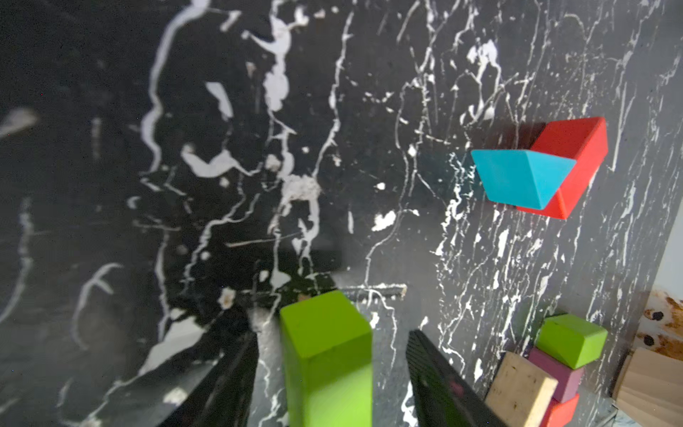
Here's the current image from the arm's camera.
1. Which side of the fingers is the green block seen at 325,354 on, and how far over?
Left: 3 millimetres
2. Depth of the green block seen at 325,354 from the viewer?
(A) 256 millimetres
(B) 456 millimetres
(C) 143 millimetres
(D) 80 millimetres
(D)
